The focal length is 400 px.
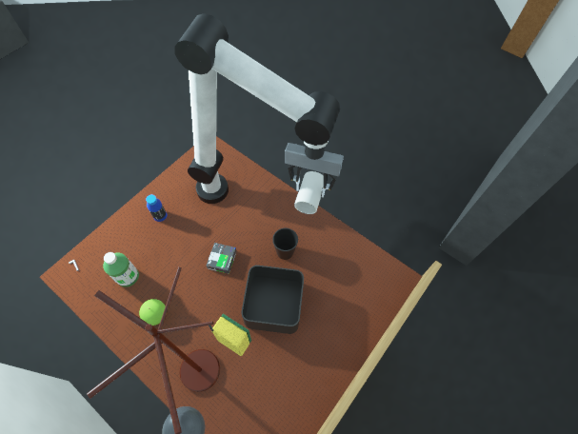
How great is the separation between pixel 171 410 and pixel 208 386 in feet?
1.55

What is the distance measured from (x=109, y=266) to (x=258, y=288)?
423 millimetres

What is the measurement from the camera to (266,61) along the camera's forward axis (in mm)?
2738

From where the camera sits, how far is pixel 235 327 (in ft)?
2.40

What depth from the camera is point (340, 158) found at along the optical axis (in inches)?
39.67

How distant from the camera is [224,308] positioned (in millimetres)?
1181

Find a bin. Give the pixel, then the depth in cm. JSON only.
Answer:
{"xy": [272, 299], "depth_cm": 119.4}

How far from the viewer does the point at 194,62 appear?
81.8 centimetres

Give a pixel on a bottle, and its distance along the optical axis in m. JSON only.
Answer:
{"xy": [156, 208], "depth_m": 1.249}

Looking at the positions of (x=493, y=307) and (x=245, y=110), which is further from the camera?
(x=245, y=110)

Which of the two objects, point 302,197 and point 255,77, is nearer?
point 255,77

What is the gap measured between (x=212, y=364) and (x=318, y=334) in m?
0.30

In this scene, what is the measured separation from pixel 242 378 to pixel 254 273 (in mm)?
289

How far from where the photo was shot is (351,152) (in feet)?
7.78

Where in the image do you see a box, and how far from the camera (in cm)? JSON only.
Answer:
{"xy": [221, 258], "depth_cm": 122.6}

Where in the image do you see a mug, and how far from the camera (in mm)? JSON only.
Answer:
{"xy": [309, 193], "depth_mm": 1142}

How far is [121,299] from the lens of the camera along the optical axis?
1.19 metres

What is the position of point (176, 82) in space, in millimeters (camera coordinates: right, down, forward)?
(-746, -893, 2627)

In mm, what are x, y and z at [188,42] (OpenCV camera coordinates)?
(-199, -343, 777)

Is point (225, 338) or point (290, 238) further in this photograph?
point (290, 238)

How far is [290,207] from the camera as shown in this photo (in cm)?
134.9
